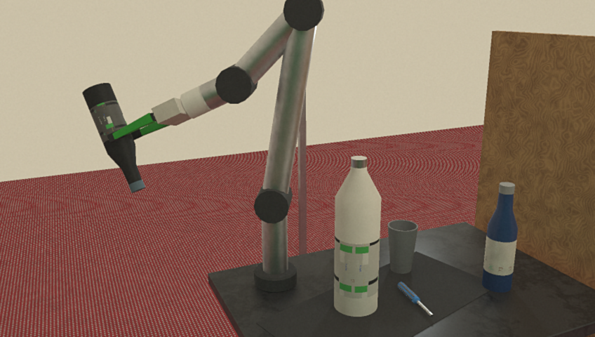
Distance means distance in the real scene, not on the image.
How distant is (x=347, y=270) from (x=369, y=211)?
0.418 ft

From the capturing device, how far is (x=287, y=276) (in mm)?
1164

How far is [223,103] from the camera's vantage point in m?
1.099

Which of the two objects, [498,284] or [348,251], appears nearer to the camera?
[348,251]

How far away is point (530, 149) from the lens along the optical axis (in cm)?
134.0

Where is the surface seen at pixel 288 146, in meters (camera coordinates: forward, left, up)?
(1.089, 0.017, 0.044)

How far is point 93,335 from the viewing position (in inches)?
102.30

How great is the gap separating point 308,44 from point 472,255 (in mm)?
670

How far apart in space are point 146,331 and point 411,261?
1796 mm

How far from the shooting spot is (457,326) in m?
1.039

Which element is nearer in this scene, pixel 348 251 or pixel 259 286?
pixel 348 251

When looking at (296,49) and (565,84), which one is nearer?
(296,49)

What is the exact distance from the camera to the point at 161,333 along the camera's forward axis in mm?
2609

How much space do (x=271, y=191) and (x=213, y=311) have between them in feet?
6.095

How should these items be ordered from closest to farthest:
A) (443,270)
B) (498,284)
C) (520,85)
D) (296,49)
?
1. (296,49)
2. (498,284)
3. (443,270)
4. (520,85)

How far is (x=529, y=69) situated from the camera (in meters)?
1.312

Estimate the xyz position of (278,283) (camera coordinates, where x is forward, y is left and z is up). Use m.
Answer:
(1.155, 0.039, -0.243)

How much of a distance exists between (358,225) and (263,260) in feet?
0.863

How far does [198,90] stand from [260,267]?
1.335 feet

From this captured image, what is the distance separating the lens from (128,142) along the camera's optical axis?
112.4cm

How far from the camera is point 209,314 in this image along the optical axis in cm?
275.8

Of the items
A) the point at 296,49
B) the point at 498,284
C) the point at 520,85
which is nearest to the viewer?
the point at 296,49

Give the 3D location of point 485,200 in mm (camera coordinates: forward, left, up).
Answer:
(1511, -519, -88)
